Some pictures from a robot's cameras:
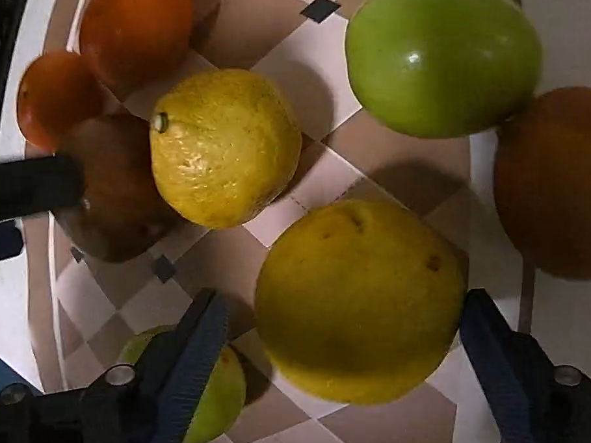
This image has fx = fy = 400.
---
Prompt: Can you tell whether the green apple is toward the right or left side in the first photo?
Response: Right.

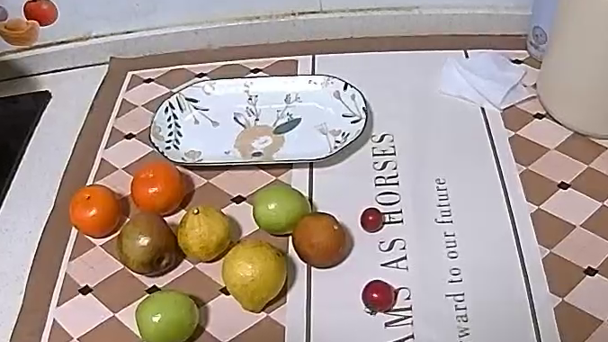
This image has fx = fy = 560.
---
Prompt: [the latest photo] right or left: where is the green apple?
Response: Left.

